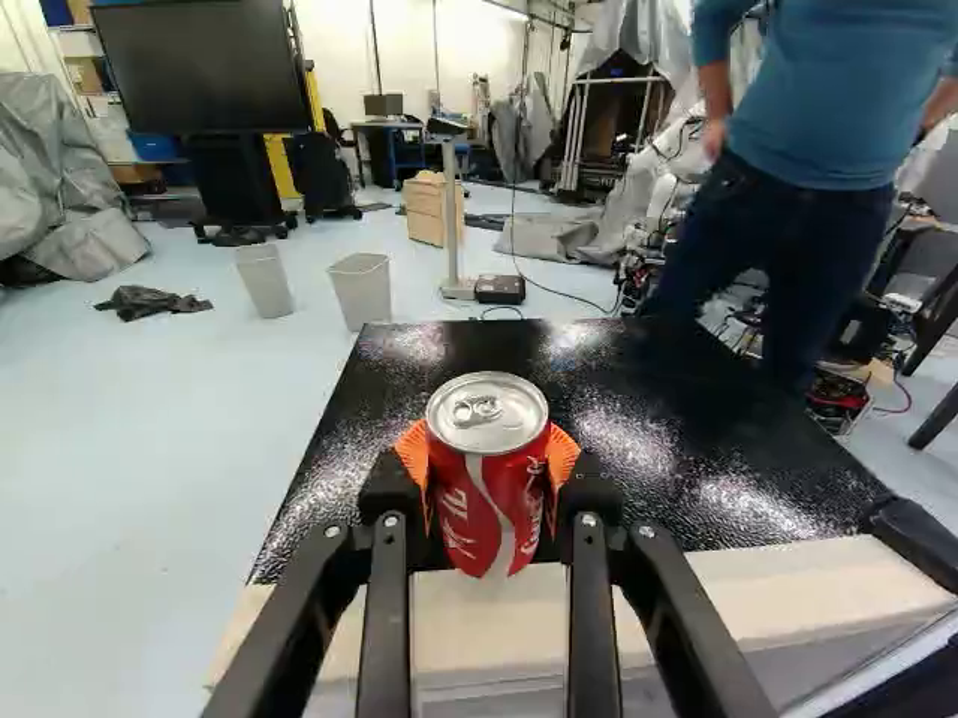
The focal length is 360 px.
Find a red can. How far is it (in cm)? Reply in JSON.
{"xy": [487, 418], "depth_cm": 17.7}
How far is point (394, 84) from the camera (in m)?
5.953
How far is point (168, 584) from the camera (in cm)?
95.2
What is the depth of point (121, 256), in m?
2.952
